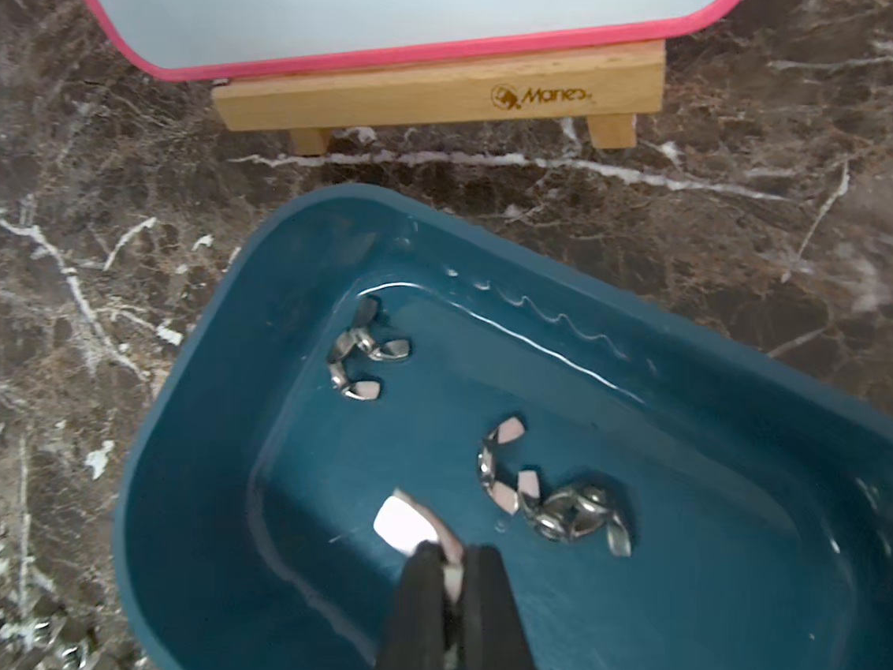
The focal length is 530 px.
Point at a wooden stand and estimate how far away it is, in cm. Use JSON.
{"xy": [603, 82], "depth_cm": 18.7}
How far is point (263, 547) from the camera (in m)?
0.233
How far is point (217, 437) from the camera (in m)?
0.223
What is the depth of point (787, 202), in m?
0.211
